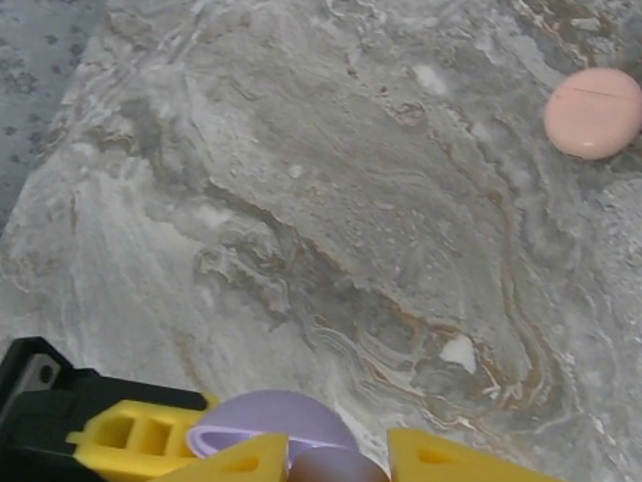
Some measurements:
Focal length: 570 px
<question>Estimate depth: the salmon-pink disc seen at (595, 113).
A) 14.2 centimeters B) 28.6 centimeters C) 57.6 centimeters</question>
<answer>B)</answer>
<question>Need the closer of the spot at (396, 445) and the spot at (423, 133) to the camera.
A) the spot at (423, 133) B) the spot at (396, 445)</question>
<answer>B)</answer>
<question>the spot at (338, 192) further than 20 centimeters from cam
A) No B) Yes</question>
<answer>B)</answer>
<question>How far into the scene is the spot at (26, 88), counting from the camera?
A) 64.3 centimeters B) 136.5 centimeters</question>
<answer>A)</answer>
<question>Which is further into the scene, the spot at (419, 349) or the spot at (540, 409)?
A) the spot at (540, 409) B) the spot at (419, 349)</question>
<answer>B)</answer>
<question>Say whether the spot at (152, 155) is located less than 100 centimeters from the camera that shot this.
A) Yes B) No</question>
<answer>A)</answer>
